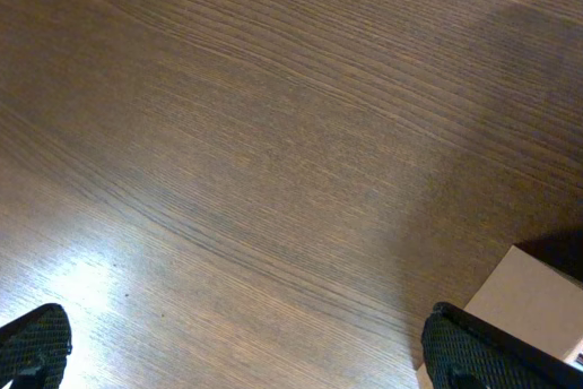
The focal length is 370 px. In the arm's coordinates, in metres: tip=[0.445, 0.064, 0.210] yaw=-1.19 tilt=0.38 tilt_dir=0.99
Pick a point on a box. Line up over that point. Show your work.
Box: at (531, 301)
Where the gripper would land: (311, 193)
Offset right in the image ≈ 0.144 m
Offset up in the image ≈ -0.053 m
Image right, in the arm's axes = (cos(yaw), sin(yaw)) = (cos(-1.19), sin(-1.19)) = (0.372, -0.928)
Image up, in the arm's axes = (-sin(yaw), cos(yaw)) = (0.928, 0.372)
Move = offset right × image right + offset up × image up = 0.144 × (0.372, -0.928) + (-0.053) × (0.928, 0.372) = (0.004, -0.153) m
Target = tip + move = (0.445, 0.064) + (0.004, -0.153) = (0.449, -0.089) m
Distance to move = √(0.004² + (-0.153)²) = 0.153 m
Lined up before moving (within 0.02 m)? 0.153 ≥ 0.02, so no
